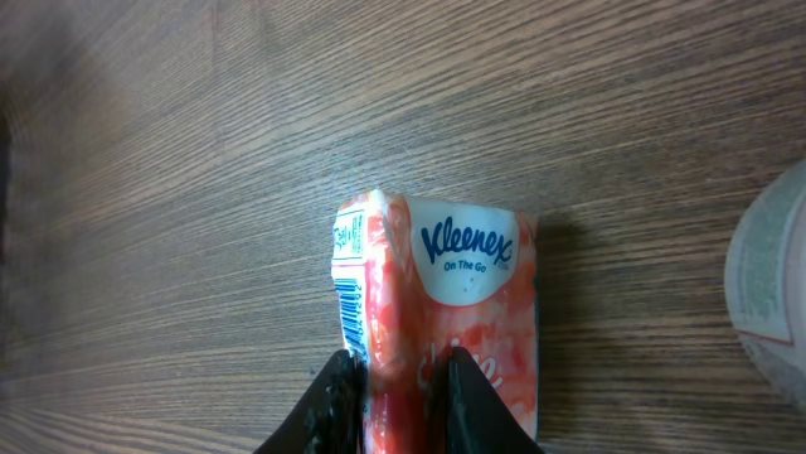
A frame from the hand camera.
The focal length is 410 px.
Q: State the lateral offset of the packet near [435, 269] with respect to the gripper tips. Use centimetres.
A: Right: 0.8 cm.
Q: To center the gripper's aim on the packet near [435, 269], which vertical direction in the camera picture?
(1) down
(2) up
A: (2) up
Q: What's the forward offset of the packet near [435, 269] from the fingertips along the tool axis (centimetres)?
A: 0.6 cm.
